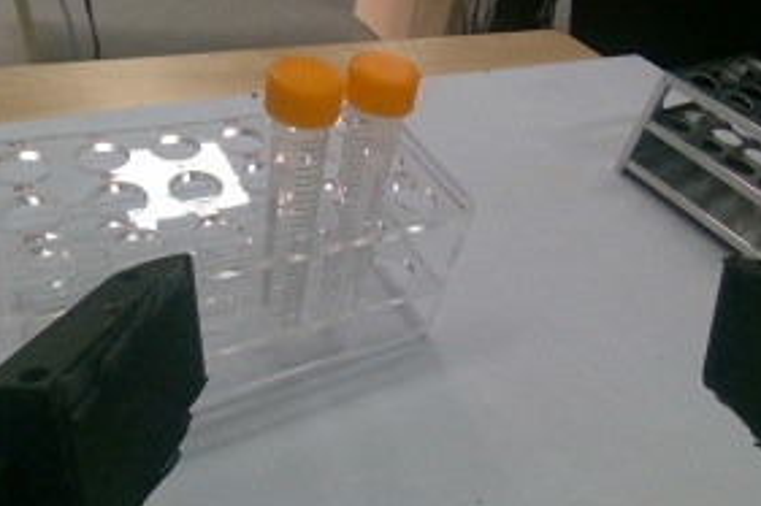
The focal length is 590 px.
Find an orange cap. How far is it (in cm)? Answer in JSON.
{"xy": [307, 82], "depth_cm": 15.3}
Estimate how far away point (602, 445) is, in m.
0.237
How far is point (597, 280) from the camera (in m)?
0.313
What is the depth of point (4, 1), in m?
1.835
